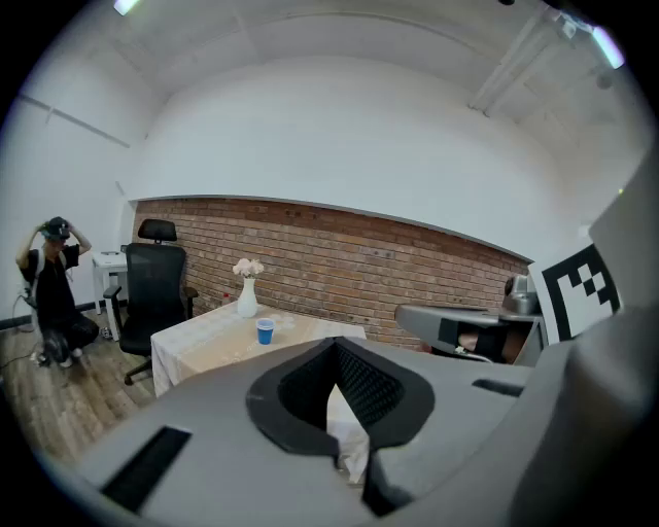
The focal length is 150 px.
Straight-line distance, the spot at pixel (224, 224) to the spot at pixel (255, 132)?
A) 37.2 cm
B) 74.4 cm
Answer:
B) 74.4 cm
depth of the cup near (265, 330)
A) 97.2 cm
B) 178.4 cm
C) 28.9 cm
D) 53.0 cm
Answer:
D) 53.0 cm
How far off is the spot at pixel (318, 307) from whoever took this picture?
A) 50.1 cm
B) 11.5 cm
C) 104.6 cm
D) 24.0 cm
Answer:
C) 104.6 cm
